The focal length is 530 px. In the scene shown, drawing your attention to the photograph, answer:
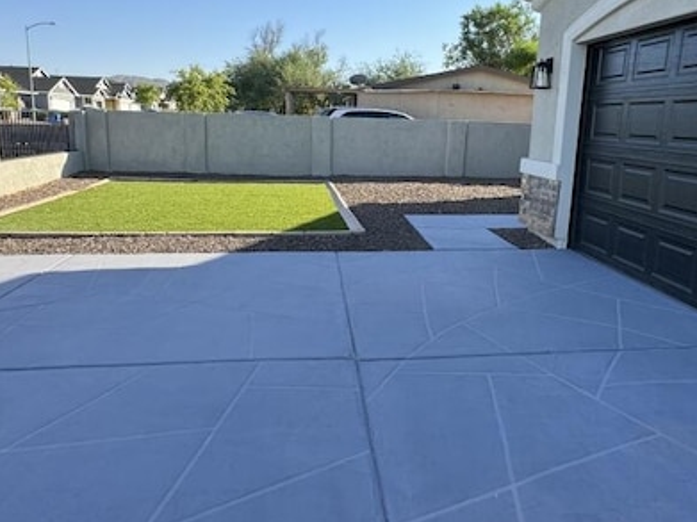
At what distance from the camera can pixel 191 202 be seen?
10.1 metres

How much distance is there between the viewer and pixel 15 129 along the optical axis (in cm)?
1223

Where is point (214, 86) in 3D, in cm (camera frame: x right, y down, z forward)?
(-911, -1202, 3536)

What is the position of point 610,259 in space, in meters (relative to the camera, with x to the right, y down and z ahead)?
(3.17, -0.04, 6.27)

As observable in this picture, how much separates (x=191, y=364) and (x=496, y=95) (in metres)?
20.8

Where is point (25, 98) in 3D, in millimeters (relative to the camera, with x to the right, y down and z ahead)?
(-34169, -17393, 55832)

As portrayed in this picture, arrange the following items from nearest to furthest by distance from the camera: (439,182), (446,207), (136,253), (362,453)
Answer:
(362,453) < (136,253) < (446,207) < (439,182)

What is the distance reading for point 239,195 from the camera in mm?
11272

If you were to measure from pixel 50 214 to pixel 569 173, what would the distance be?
7.95 metres

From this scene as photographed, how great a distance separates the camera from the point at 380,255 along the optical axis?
6670 millimetres

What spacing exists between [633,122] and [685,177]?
108cm

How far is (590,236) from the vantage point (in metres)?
6.74

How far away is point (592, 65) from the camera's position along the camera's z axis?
21.3ft

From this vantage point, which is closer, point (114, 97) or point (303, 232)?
point (303, 232)

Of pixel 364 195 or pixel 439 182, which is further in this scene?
pixel 439 182

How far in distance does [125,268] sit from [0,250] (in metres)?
1.86

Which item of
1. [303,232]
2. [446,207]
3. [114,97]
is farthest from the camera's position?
[114,97]

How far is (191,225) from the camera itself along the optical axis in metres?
8.05

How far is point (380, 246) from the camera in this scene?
7.10 meters

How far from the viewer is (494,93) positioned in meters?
21.5

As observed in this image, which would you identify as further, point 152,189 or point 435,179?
point 435,179

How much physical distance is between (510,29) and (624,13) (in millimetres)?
40040

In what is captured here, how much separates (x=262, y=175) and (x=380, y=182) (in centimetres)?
338
